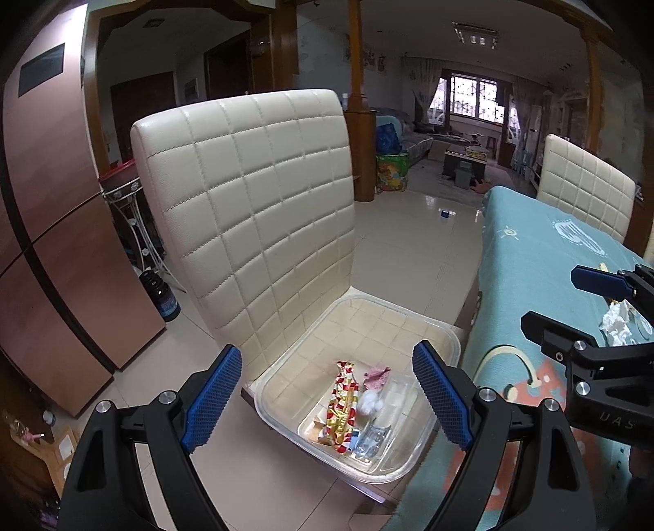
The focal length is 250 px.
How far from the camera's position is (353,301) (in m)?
0.44

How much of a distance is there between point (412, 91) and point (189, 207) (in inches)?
239.12

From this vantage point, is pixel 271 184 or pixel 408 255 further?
pixel 408 255

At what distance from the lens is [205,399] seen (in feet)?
0.24

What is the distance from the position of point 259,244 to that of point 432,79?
6.03m

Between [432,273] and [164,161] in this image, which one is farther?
[432,273]

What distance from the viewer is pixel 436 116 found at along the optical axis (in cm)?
441.1

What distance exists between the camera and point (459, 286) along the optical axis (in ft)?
4.41

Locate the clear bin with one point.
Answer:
(445, 347)

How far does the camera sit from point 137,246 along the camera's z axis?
51.91 inches

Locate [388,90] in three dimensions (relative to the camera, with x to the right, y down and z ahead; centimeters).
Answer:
(118.0, -361.8, 375.2)

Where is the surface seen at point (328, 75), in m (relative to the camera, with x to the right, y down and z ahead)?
(0.015, -2.040, 1.930)

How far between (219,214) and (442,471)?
0.36 meters

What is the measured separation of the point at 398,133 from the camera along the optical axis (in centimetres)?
237.7

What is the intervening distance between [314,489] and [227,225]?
2.713ft

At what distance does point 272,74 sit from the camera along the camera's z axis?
1.78m

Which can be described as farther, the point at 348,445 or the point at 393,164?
the point at 393,164

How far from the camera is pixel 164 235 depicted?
0.841 feet
